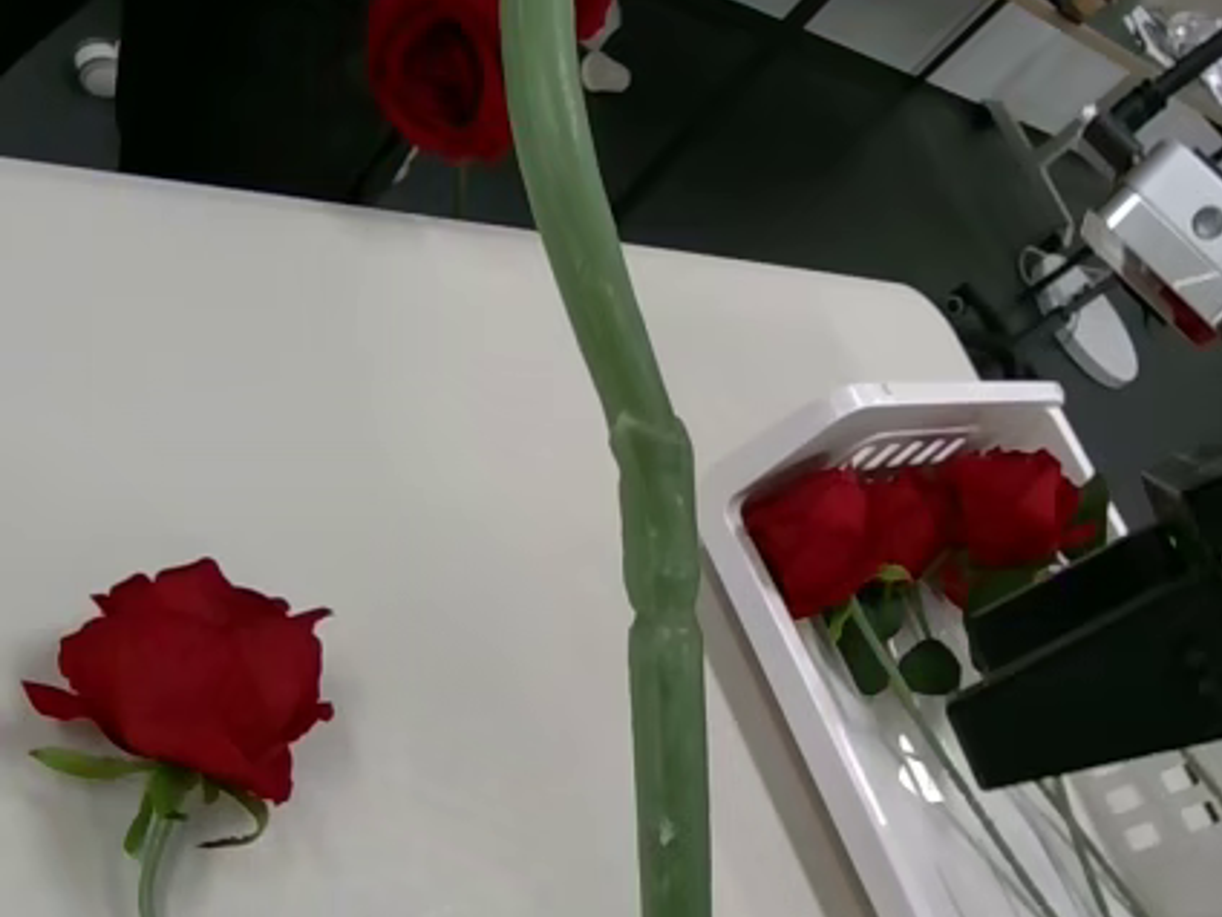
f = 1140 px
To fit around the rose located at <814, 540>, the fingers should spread 58mm.
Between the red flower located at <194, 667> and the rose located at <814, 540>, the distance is 314mm.
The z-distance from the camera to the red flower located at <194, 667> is 347mm.
